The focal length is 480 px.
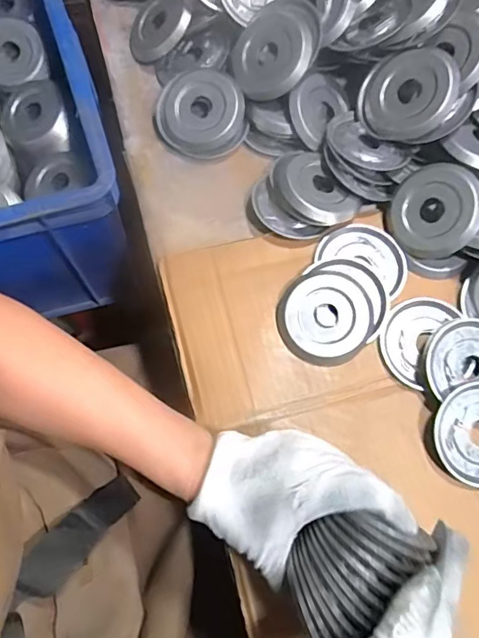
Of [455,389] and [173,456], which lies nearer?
[173,456]

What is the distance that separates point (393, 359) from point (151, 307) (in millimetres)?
411

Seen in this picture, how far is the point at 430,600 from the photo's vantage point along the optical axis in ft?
0.922

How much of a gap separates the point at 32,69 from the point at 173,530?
53.9 centimetres

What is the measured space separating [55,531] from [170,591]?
0.584 feet

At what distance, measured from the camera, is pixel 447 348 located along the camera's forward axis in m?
0.422

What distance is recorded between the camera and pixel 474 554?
0.398 meters

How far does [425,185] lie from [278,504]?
0.322 meters

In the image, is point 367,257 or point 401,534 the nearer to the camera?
point 401,534

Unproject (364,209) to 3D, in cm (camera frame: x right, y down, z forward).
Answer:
(12.8, -11.2, 49.3)

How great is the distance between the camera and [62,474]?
413 mm

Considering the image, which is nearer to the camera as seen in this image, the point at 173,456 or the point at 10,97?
the point at 173,456

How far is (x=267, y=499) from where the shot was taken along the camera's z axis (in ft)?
1.039

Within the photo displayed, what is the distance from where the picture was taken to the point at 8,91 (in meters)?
0.563

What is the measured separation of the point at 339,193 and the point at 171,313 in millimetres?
199

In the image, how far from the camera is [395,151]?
48.7 centimetres

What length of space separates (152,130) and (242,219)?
0.462ft

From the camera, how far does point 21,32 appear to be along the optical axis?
1.863 feet

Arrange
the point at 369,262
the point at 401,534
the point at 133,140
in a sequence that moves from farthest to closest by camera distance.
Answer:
the point at 133,140
the point at 369,262
the point at 401,534

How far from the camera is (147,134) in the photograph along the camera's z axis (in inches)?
20.42

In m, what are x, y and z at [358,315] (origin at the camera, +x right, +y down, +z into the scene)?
(0.108, -0.003, 0.437)

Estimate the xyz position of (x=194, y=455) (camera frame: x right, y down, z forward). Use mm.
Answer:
(-32, 98, 345)

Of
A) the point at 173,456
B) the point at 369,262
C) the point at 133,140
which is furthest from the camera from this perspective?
the point at 133,140
